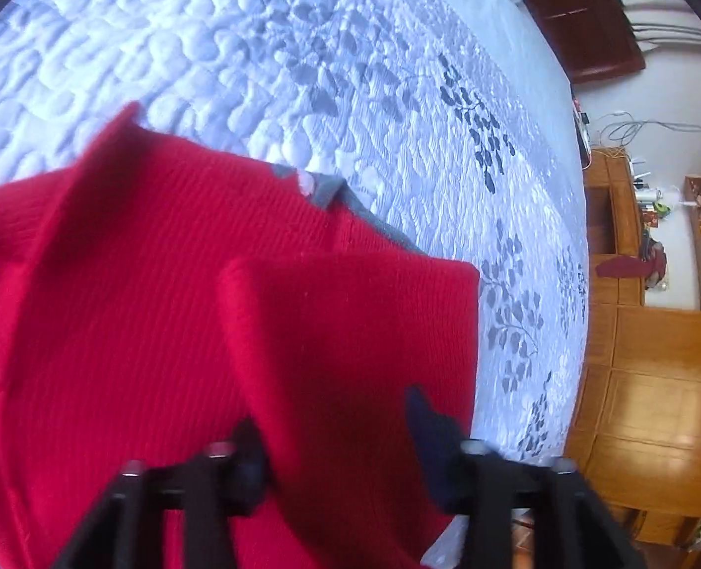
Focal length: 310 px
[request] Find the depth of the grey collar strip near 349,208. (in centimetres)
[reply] 16.7 cm.
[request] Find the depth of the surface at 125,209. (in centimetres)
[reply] 8.6 cm.
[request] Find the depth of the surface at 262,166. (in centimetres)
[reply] 12.6 cm.
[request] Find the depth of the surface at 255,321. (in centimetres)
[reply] 9.9 cm.
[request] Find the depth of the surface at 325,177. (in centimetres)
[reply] 14.8 cm.
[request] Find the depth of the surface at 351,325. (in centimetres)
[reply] 12.8 cm.
